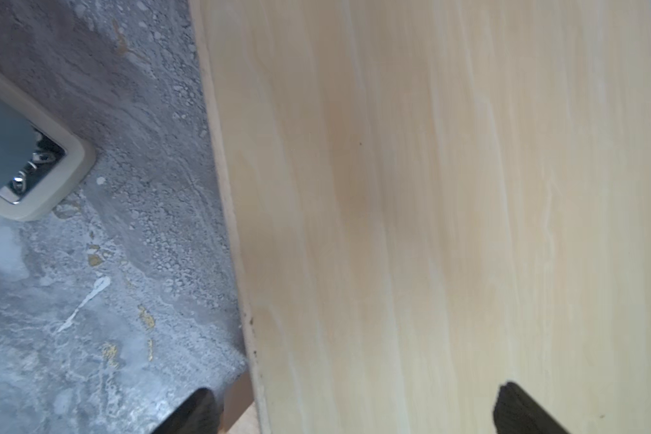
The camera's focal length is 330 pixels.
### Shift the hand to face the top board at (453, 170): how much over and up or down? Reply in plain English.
I'd say 1.8 inches right and 1.4 inches up.

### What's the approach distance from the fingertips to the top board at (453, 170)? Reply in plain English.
I'd say 3.2 inches.

